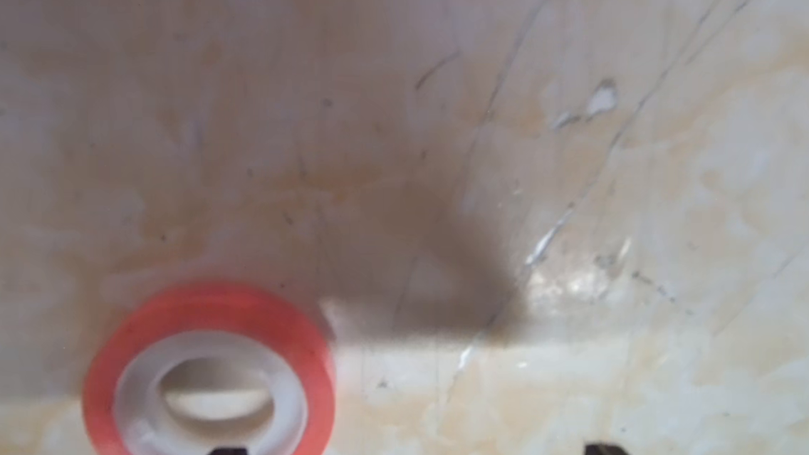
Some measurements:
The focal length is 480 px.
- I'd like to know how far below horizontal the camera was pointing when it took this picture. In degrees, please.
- Approximately 66°.
